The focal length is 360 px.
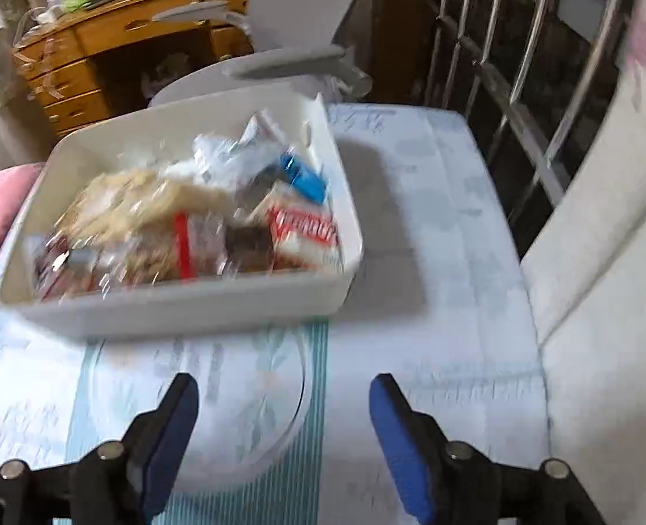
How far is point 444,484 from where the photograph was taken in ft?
0.22

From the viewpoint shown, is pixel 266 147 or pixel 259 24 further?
pixel 259 24

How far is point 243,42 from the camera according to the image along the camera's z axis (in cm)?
100.6

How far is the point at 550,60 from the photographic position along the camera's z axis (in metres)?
0.31

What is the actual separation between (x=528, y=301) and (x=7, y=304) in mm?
492

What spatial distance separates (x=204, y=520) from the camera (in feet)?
0.69

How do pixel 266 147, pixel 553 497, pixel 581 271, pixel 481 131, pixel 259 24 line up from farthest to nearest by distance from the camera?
pixel 259 24, pixel 481 131, pixel 266 147, pixel 581 271, pixel 553 497

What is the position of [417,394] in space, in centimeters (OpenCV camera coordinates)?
(7.8, 10.5, 26.9)

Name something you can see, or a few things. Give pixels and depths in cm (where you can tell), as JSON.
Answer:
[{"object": "grey office chair", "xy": [305, 4], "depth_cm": 67.0}, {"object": "blue packet", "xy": [302, 177], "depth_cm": 33.3}, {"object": "metal window grille", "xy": [497, 2]}, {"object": "wooden desk", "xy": [124, 43], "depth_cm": 93.8}, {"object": "red-labelled pack", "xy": [302, 231], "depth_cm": 28.5}]

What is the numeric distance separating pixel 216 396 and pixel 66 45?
1.38 meters

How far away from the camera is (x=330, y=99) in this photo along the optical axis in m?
0.81

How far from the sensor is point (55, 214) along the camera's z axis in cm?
31.3

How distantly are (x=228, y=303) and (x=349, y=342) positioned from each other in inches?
4.24

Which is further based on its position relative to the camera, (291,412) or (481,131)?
(481,131)

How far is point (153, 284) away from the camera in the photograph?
0.804 feet

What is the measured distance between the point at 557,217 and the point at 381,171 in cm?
20.8

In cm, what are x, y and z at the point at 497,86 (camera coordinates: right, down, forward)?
(25.5, -25.3, 42.3)

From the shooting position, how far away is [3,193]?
0.59m
